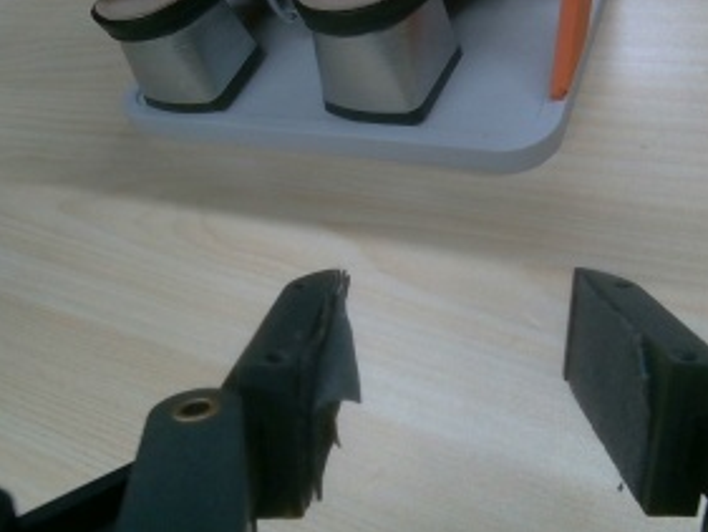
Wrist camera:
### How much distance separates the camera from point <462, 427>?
Roughly 16.4 centimetres

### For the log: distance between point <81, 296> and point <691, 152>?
Roughly 25.6 centimetres

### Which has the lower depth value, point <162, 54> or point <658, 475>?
Point <658, 475>

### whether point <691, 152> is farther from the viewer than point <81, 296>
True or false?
False

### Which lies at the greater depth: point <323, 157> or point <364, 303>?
Point <323, 157>

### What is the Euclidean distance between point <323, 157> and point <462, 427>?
Roughly 13.9 centimetres

